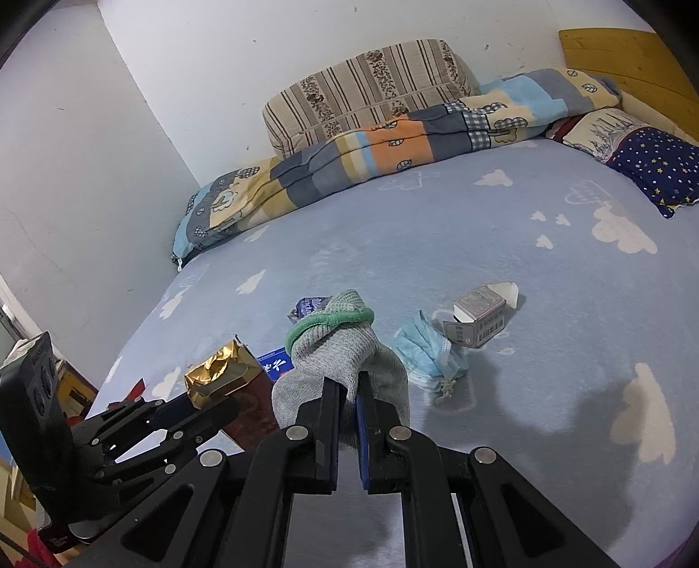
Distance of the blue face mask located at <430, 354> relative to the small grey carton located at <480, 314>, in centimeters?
Around 6.2 centimeters
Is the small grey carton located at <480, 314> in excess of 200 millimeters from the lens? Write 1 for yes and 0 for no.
1
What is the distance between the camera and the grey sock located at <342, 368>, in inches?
Around 3.8 inches
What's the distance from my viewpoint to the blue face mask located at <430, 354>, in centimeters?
Around 25.5 centimeters
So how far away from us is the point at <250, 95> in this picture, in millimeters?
Around 958 millimeters
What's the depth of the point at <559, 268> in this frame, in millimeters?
Around 278 millimeters
